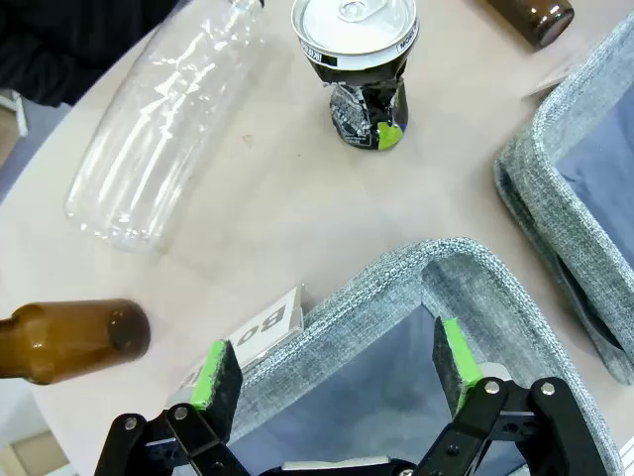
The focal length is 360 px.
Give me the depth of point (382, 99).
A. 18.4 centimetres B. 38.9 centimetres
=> A
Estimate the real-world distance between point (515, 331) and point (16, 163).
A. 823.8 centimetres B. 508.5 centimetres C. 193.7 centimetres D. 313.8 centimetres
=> C
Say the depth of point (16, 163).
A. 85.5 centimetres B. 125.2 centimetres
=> B
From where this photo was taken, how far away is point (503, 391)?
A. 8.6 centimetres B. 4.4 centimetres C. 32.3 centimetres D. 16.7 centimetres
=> A
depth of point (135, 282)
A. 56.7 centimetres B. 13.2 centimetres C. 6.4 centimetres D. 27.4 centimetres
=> D
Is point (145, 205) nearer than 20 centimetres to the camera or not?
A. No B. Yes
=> A
